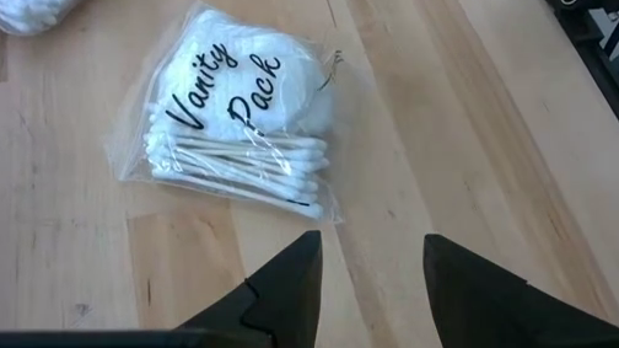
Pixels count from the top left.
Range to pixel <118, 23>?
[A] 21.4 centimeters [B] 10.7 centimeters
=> A
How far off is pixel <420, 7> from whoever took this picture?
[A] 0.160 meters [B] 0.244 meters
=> B
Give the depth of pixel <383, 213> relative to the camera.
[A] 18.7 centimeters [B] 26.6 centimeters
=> A
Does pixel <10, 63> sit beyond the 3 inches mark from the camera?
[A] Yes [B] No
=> A
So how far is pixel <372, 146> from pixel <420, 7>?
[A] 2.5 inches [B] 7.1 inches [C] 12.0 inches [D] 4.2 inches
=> D
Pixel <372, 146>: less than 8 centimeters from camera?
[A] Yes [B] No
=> B
